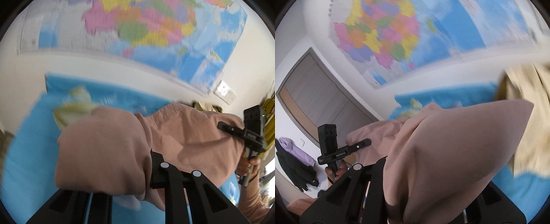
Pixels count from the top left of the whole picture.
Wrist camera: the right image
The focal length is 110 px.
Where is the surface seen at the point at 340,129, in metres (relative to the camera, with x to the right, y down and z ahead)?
(-0.958, 0.231, 1.115)

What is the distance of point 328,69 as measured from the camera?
0.921 metres

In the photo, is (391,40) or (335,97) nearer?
(391,40)

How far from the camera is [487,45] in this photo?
0.479 ft

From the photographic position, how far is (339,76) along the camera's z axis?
102.3 centimetres

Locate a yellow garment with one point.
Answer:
[529,124]

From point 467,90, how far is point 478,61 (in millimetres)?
105

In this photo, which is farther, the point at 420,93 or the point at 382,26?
the point at 420,93

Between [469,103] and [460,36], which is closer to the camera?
[460,36]

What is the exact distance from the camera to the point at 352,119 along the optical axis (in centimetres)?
121.3

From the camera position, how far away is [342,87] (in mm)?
1074

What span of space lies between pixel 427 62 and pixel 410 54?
66mm

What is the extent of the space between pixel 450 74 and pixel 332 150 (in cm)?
41.0

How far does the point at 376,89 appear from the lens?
72.3 centimetres

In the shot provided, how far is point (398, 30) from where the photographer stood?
0.246 metres

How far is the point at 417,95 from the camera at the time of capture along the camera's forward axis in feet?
1.616

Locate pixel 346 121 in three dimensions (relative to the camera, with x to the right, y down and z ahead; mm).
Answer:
(-869, 116, 1160)

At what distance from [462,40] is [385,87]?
53.0 centimetres
